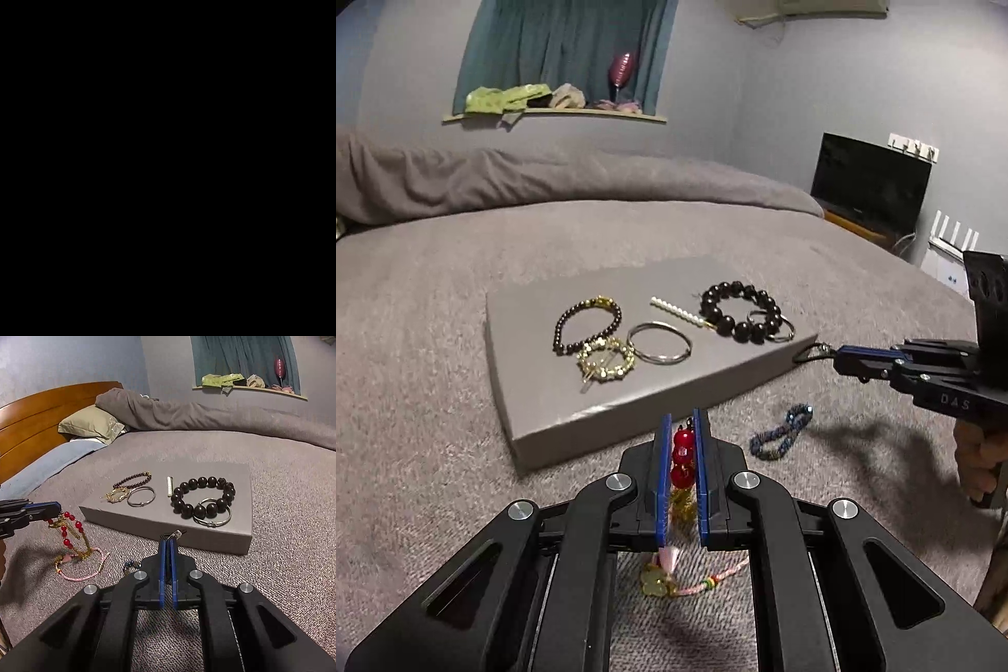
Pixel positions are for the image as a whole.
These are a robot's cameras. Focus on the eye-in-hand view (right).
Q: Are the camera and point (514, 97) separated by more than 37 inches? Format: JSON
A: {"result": true}
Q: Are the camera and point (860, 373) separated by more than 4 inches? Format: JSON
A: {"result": true}
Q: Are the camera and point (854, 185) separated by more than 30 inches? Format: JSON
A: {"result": true}
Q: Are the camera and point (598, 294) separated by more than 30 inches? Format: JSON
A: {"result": false}
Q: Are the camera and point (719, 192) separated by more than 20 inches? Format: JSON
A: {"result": true}
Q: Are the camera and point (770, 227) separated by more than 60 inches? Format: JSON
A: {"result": false}
